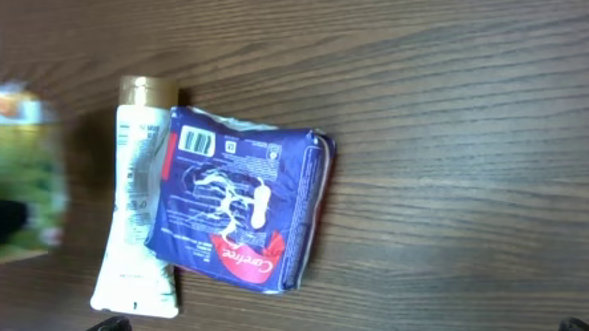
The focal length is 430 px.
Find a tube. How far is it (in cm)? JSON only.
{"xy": [134, 289], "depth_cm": 37.9}
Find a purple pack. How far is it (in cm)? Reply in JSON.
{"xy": [246, 170], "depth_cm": 32.1}
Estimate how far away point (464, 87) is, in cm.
33.4
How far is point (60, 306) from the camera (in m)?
0.442
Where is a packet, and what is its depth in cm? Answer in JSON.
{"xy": [16, 162], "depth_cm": 33.2}
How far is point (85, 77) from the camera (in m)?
0.442
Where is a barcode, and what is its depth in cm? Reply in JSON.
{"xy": [196, 142], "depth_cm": 33.4}
